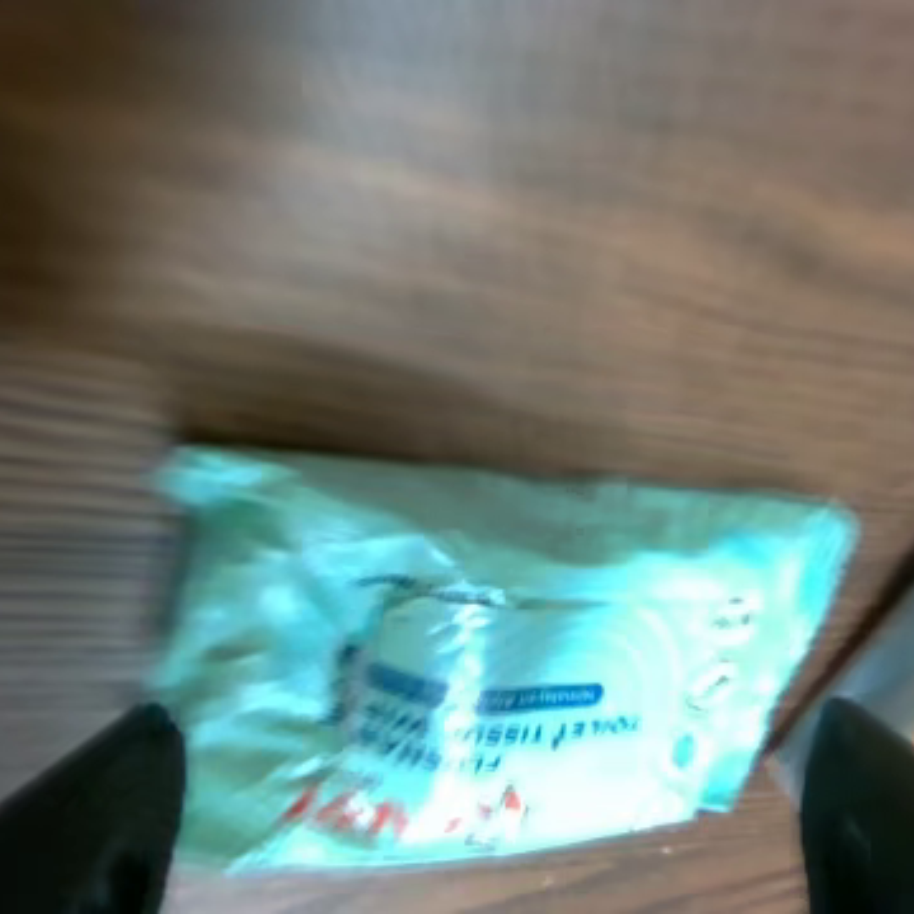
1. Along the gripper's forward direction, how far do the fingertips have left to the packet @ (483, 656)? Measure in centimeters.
3.6
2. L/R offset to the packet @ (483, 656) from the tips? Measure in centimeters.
0.3 to the right
